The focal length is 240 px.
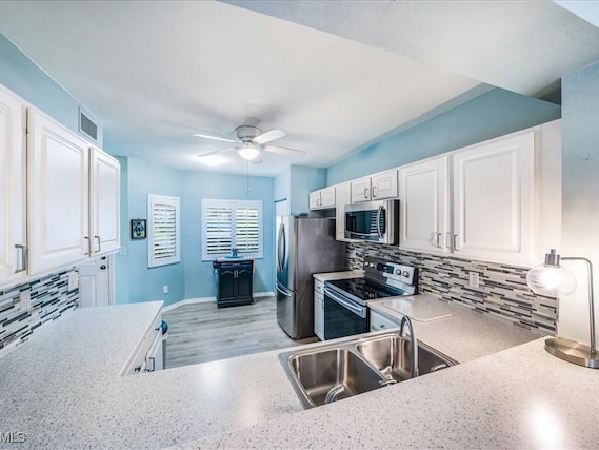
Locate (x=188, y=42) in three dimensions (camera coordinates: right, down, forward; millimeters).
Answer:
(-611, -995, 1275)

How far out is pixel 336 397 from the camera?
126 cm

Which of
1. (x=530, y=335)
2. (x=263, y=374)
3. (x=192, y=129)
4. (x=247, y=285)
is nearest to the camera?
(x=263, y=374)

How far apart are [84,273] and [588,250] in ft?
14.0

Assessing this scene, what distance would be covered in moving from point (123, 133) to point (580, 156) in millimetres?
3573

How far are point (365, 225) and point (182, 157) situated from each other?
2.90 meters

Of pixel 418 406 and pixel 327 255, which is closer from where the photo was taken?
pixel 418 406

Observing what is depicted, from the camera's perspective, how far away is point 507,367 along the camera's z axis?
103cm

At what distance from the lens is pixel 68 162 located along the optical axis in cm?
121

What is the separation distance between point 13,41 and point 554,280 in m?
2.91

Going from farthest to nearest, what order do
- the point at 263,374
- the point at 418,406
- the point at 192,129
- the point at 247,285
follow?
the point at 247,285 > the point at 192,129 > the point at 263,374 > the point at 418,406

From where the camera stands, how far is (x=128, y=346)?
128cm

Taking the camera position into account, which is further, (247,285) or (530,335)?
(247,285)

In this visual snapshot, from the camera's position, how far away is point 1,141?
807 mm

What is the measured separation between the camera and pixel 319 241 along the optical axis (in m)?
3.39

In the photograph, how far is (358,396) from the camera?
0.80 m

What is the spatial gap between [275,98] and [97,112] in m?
1.61

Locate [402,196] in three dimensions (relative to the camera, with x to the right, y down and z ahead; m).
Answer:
(0.93, -0.26, 2.22)

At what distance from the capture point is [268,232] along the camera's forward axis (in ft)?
17.0

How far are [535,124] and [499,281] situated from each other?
1081 millimetres

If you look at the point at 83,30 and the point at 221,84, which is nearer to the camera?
the point at 83,30

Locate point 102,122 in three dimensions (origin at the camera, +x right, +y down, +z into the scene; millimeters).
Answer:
(-1934, -997, 2239)

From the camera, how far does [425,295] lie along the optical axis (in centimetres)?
228
